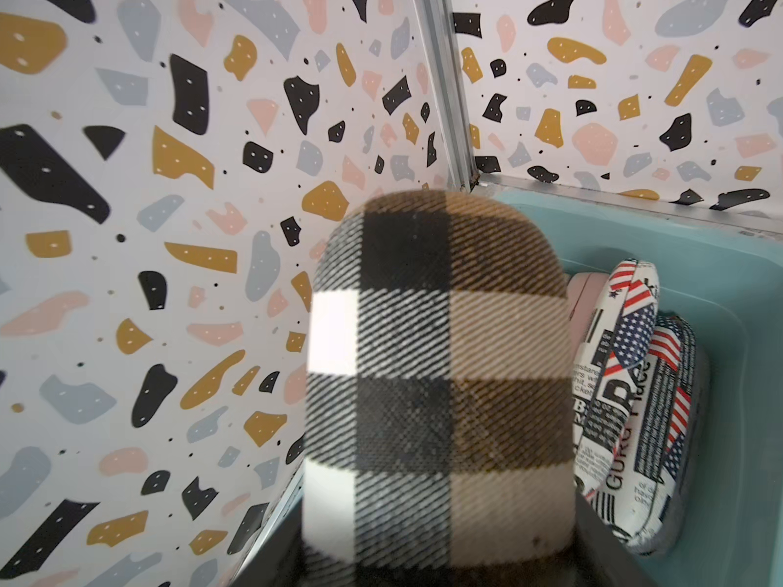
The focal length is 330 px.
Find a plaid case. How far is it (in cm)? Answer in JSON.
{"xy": [440, 500], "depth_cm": 6.0}
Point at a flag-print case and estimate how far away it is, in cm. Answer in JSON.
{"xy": [612, 349], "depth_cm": 19.9}
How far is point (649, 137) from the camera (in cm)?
40.8
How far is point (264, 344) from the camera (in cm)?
35.2
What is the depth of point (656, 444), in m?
0.207
